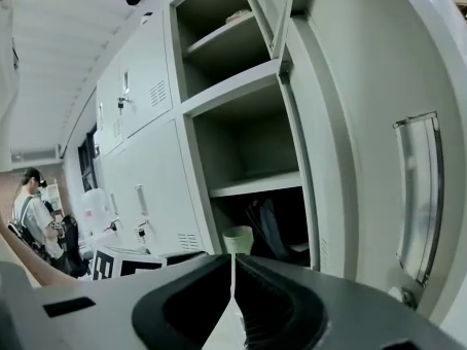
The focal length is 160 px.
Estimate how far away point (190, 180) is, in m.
0.38
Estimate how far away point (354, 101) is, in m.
0.10
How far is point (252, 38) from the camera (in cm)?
37.3
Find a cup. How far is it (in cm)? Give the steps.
Location: (237, 240)
Edge pixels: (224, 245), (253, 238)
Span in the image = √((253 − 224)² + (245 − 238)²) = 30 px
True span ≈ 7.5 cm
Depth = focal length × true span / span in the image = 160 × 7.5 / 30 = 40.0 cm
